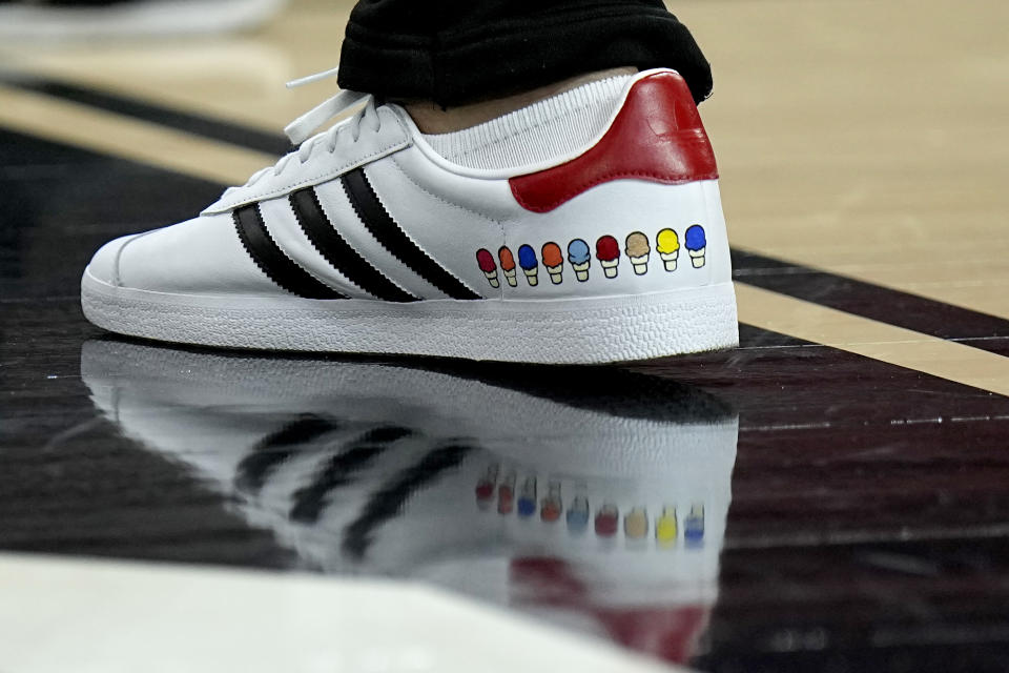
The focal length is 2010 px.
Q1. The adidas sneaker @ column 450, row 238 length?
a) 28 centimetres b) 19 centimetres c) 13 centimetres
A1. a

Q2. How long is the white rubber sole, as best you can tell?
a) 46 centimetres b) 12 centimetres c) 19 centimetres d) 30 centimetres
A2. d

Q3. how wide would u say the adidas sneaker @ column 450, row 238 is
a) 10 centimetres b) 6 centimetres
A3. a

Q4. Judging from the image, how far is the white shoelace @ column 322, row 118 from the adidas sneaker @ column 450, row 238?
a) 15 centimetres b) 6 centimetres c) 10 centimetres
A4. c

